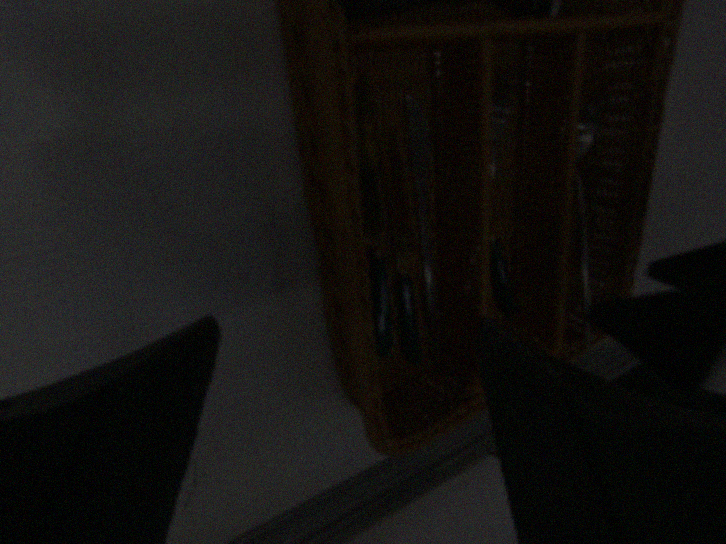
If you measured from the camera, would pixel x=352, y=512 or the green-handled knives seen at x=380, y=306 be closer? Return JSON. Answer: {"estimate": "green-handled knives seen at x=380, y=306"}
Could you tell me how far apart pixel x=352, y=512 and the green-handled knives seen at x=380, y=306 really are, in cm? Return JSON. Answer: {"estimate_cm": 21.5}
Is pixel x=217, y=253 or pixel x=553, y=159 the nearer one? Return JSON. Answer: {"estimate": "pixel x=217, y=253"}
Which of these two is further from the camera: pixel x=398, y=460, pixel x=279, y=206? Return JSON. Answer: {"estimate": "pixel x=398, y=460"}
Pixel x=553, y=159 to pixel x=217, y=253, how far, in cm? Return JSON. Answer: {"estimate_cm": 24.6}
